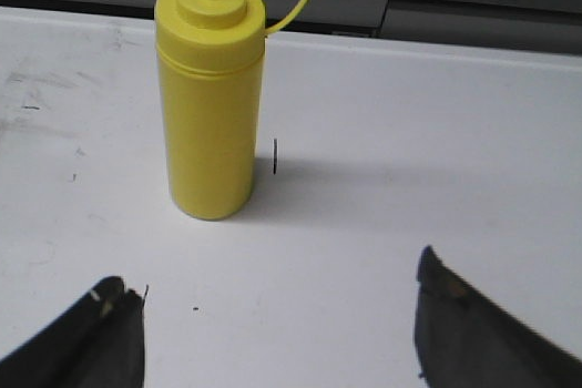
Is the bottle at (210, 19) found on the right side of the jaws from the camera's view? No
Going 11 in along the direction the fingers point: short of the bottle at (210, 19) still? No
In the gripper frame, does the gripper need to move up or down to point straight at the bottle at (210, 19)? Up
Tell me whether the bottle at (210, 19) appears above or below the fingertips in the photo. Above
